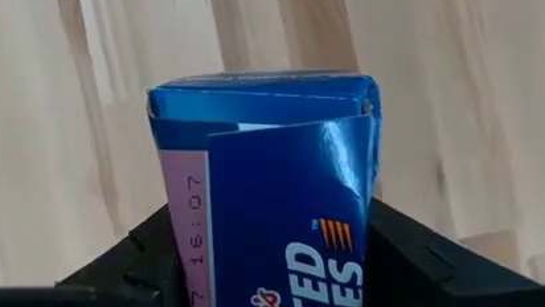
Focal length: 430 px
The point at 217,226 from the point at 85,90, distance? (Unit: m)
approximately 0.250 meters
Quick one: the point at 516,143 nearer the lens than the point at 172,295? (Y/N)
N
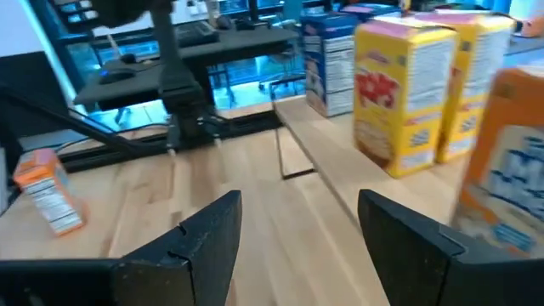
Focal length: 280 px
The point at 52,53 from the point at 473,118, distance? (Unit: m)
approximately 3.882 meters
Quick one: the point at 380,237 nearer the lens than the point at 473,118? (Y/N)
Y
